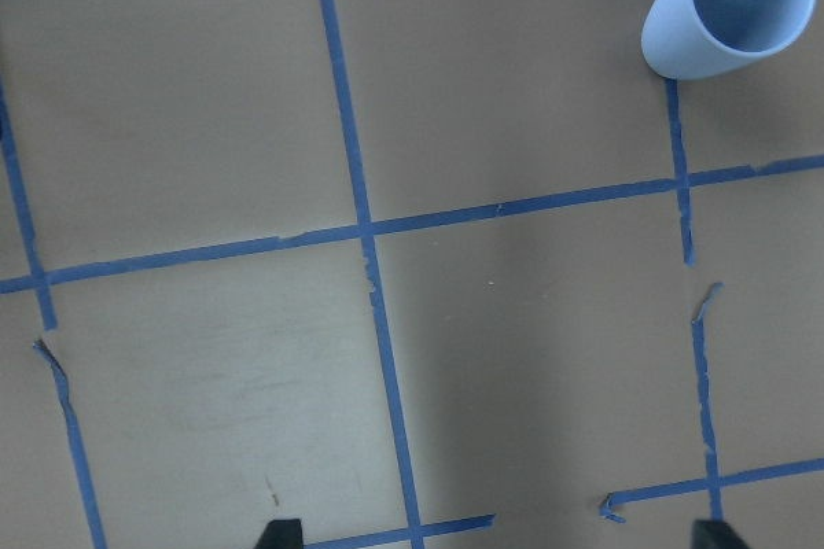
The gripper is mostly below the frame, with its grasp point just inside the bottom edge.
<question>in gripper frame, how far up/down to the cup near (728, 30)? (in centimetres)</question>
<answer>22.1 up</answer>
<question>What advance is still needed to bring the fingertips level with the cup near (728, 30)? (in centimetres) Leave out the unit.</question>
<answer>32.3</answer>
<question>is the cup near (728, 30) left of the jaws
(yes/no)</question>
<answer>No.</answer>
